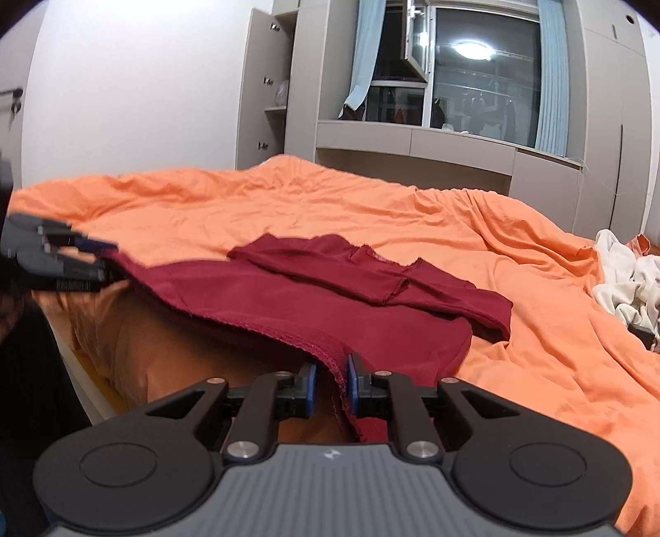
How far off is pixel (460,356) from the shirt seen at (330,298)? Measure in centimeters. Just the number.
19.0
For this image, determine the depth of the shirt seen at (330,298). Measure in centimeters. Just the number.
41.7
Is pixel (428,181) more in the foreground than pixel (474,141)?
Nope
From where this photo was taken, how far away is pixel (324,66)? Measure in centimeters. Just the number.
178.6
